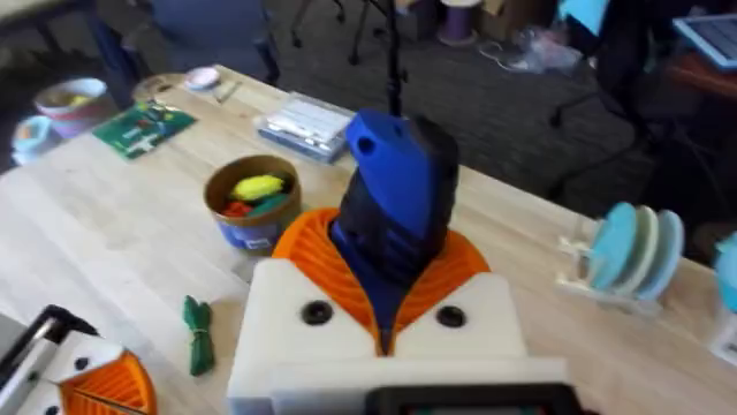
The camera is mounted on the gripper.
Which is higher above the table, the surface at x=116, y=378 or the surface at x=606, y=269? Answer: surface at x=116, y=378
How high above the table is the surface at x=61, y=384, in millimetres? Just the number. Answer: 181
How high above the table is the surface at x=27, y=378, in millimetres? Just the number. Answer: 192
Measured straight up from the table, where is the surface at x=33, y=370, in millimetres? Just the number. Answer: 193
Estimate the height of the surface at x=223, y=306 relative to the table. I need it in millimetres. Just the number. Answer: 0
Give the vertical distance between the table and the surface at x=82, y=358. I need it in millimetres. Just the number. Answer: 181
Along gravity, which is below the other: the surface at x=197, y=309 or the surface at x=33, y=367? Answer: surface at x=197, y=309
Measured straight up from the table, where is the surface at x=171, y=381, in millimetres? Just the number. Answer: 0
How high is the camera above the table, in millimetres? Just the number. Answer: 503
